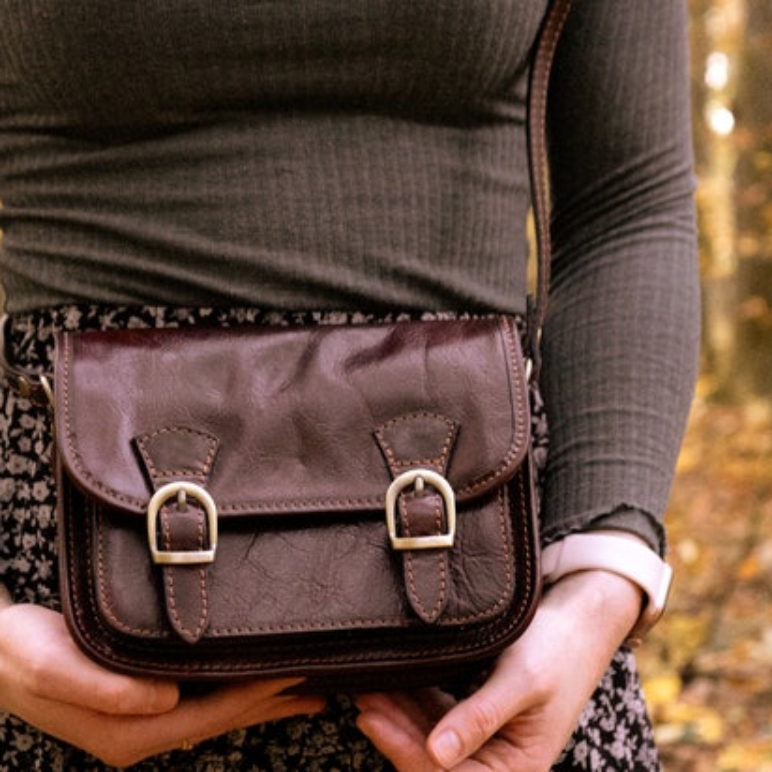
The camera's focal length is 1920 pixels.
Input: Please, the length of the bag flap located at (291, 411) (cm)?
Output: 20.2cm
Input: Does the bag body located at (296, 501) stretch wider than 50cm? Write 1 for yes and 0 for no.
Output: 0
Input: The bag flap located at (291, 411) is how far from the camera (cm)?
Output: 82.6cm
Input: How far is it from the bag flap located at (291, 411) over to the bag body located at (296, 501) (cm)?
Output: 4.3cm
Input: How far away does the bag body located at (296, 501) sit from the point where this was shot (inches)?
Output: 31.8in
